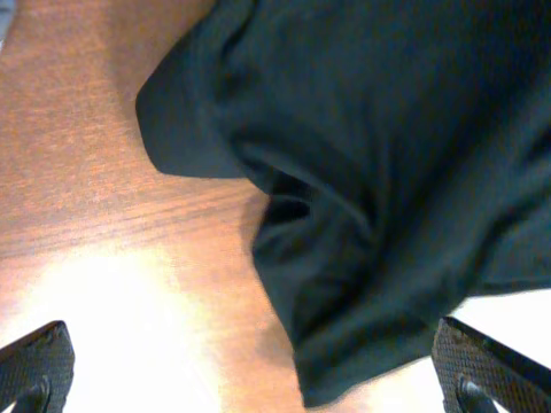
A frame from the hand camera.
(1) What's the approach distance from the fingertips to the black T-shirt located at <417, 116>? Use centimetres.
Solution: 20.4
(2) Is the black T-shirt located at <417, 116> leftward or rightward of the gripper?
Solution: right
